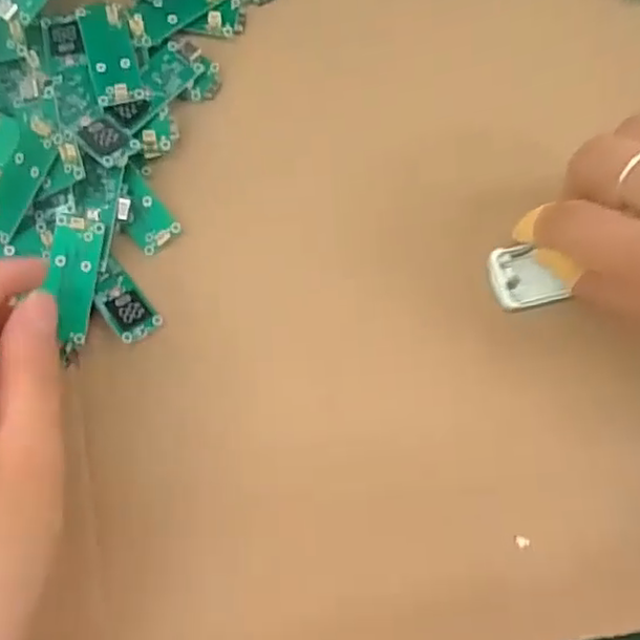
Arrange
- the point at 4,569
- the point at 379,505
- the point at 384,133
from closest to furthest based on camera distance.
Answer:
1. the point at 4,569
2. the point at 379,505
3. the point at 384,133

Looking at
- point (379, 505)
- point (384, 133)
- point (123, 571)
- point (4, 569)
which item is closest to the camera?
point (4, 569)

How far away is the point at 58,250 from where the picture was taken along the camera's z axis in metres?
0.256

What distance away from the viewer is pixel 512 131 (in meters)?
0.294

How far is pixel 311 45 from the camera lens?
0.304 m

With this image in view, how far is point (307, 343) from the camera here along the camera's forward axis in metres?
0.273

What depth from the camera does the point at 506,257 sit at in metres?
0.275

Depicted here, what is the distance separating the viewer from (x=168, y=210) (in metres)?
0.278

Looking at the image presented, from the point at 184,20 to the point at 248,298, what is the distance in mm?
123

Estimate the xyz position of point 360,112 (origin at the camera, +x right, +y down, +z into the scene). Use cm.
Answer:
(1.6, -8.7, 29.7)

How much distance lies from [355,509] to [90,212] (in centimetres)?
15.8

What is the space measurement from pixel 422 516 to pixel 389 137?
0.156 metres

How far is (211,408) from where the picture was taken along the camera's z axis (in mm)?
262

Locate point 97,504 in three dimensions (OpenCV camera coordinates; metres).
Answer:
(-0.084, 0.070, 0.241)

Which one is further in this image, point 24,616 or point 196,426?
point 196,426

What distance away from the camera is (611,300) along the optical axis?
266 millimetres

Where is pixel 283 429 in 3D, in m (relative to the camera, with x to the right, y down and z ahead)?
(-0.015, 0.044, 0.264)

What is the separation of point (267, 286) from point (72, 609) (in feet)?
0.474

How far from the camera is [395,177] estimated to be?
28.7 cm

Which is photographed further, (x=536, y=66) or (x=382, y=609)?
(x=536, y=66)

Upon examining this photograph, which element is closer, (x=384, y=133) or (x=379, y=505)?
(x=379, y=505)

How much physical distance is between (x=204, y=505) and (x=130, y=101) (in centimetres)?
16.5

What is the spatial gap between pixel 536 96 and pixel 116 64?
174mm
